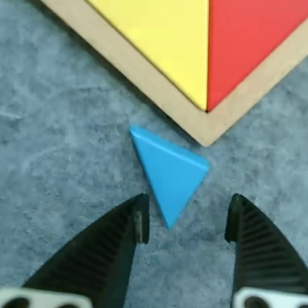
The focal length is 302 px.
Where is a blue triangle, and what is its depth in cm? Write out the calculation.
Pixel: (171, 170)
Endpoints: (147, 178), (201, 156)
Span in the image = sqrt((201 - 147)**2 + (178 - 156)**2) = 58 px
Physical span ~ 2.3 cm
Depth = focal length * physical span / span in the image = 302 * 2.3 / 58 = 12.0 cm
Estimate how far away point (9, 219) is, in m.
0.139
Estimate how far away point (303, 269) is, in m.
0.084
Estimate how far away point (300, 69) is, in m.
0.110
